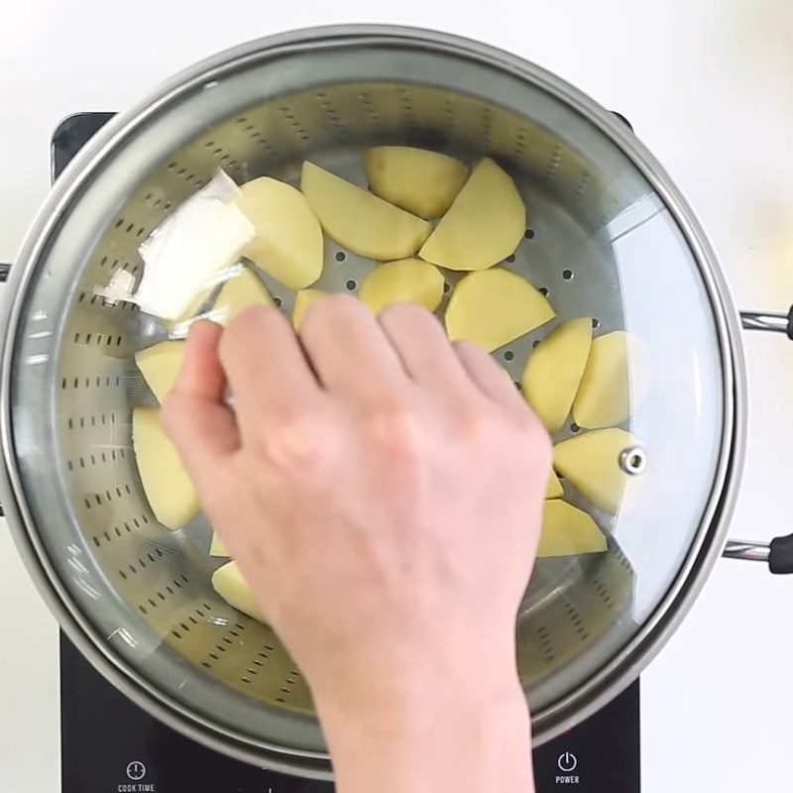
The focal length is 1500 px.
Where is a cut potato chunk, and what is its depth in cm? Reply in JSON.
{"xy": [362, 217], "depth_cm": 64.2}
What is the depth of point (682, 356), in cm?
61.7
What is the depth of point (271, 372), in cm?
47.8
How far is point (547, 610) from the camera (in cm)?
64.3
